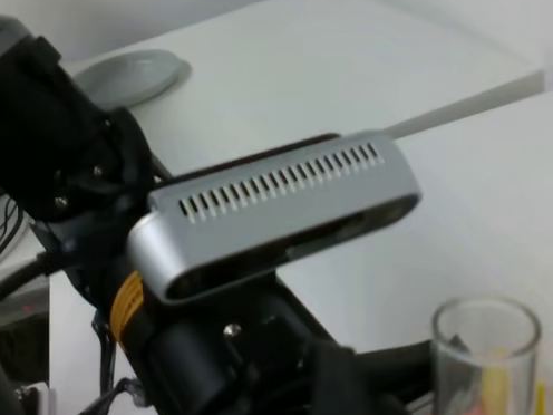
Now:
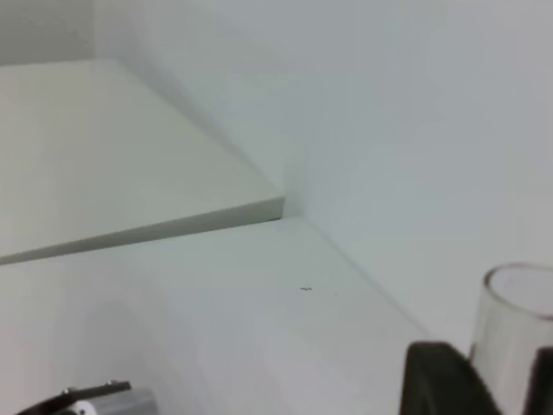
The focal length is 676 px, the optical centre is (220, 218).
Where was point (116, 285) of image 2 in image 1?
hidden
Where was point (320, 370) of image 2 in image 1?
out of view
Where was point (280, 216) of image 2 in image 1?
[542, 90]
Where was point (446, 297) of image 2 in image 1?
out of view
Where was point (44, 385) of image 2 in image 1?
[325, 275]
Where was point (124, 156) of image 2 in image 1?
[357, 67]
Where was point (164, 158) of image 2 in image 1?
[399, 60]
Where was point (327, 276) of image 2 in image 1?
out of view
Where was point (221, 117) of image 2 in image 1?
[455, 4]
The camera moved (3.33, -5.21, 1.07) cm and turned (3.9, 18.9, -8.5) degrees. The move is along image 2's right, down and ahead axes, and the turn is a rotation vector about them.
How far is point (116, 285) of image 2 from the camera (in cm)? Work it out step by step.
Same point in image 1: hidden, so can't triangulate
Depth by eye ~ 70.6 cm
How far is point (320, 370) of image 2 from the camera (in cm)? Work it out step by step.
Same point in image 1: out of view, so can't triangulate
Depth by eye ~ 61.6 cm
